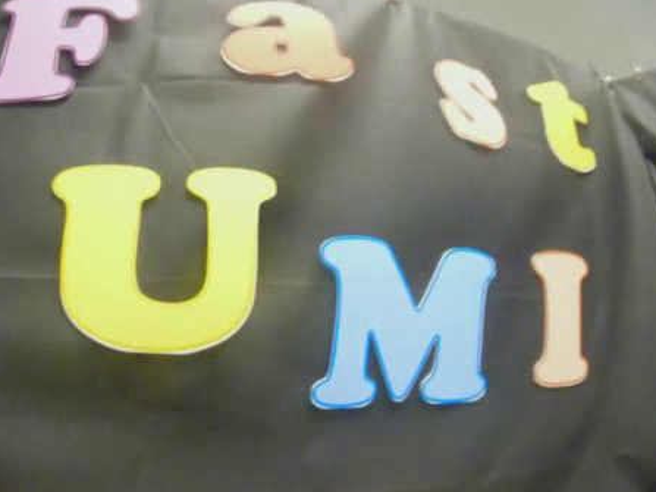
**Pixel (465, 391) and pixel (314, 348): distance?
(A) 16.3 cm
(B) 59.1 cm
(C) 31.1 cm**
(C) 31.1 cm

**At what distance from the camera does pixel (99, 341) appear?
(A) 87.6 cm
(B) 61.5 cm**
(B) 61.5 cm

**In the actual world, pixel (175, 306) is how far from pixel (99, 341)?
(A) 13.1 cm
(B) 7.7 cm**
(A) 13.1 cm

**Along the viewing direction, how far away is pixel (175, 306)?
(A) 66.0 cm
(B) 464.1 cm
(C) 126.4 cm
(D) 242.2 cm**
(A) 66.0 cm

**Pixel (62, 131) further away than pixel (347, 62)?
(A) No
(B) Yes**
(A) No

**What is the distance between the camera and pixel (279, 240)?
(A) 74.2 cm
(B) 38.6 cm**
(A) 74.2 cm

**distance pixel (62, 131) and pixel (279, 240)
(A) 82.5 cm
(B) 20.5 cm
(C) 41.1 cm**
(C) 41.1 cm

